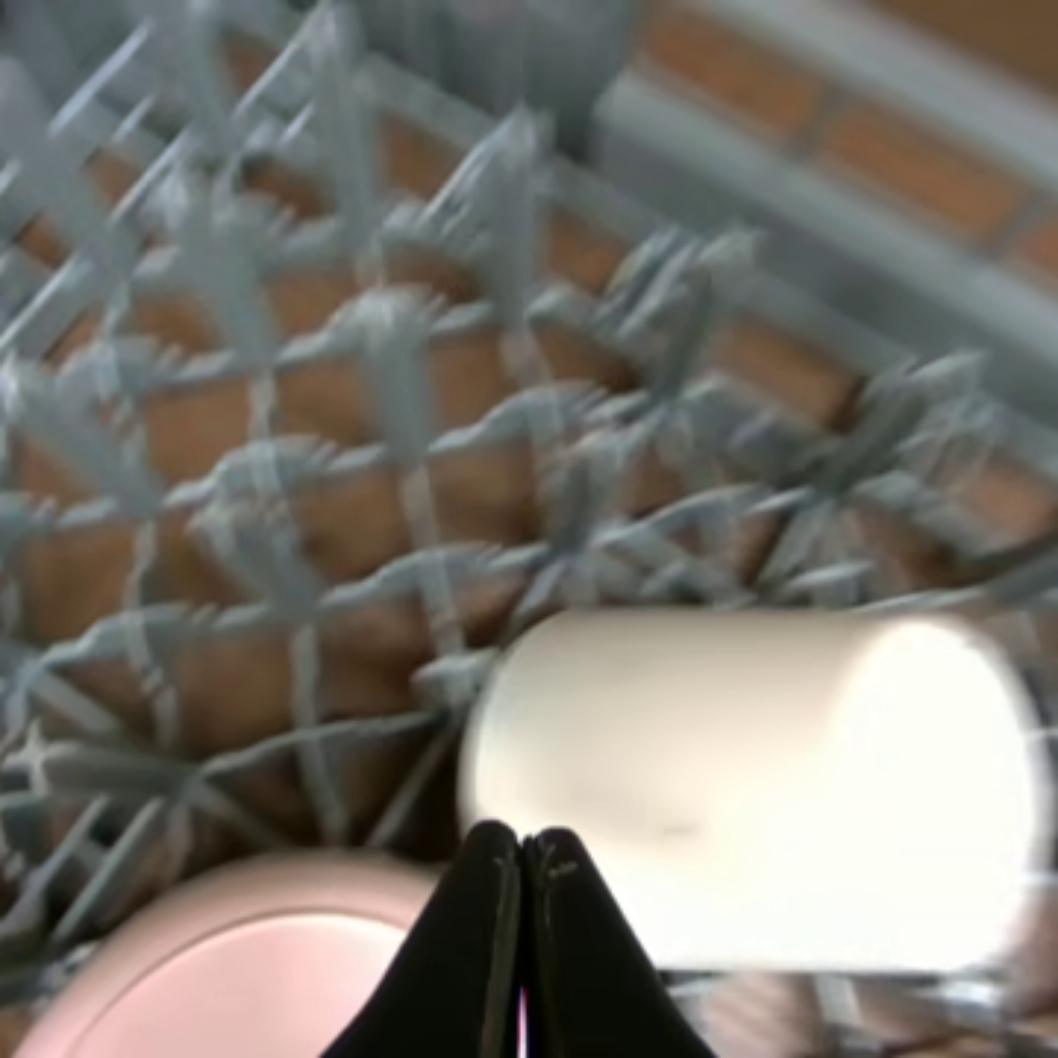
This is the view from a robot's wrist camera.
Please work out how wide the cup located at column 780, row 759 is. 6.0 centimeters
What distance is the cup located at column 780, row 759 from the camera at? 15.3 centimeters
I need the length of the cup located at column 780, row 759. 10.3 centimeters
